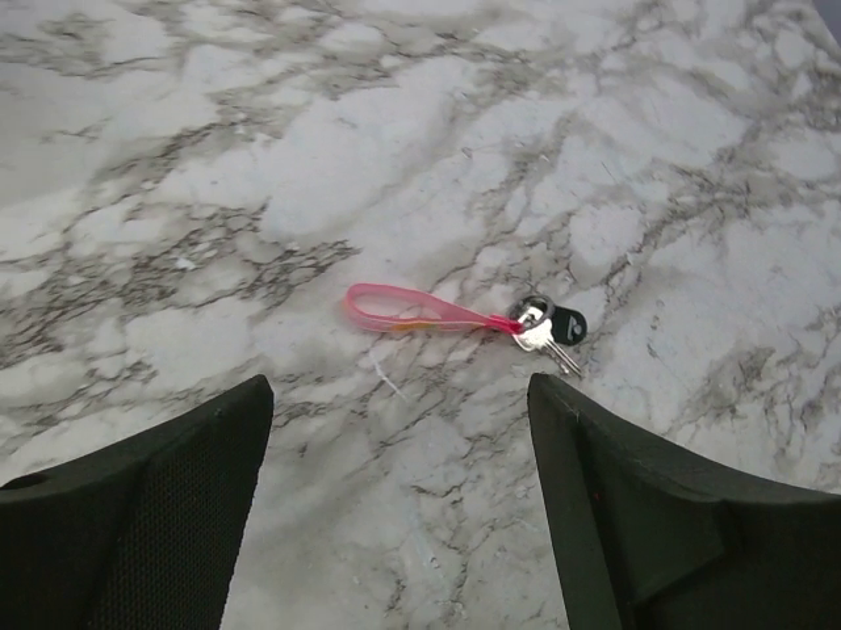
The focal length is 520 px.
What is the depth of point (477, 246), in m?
0.318
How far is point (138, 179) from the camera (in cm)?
26.6
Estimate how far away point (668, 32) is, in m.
0.434
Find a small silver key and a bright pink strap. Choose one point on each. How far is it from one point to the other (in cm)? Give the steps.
Small silver key: pixel (535, 309), depth ~ 31.7 cm
Bright pink strap: pixel (454, 318), depth ~ 29.9 cm
Offset in the image plane ~ 5.1 cm
Depth offset = 31.7 - 29.9 = 1.8 cm
Distance = sqrt(offset in the image plane**2 + depth offset**2) = sqrt(5.1**2 + 1.8**2) = 5.4 cm
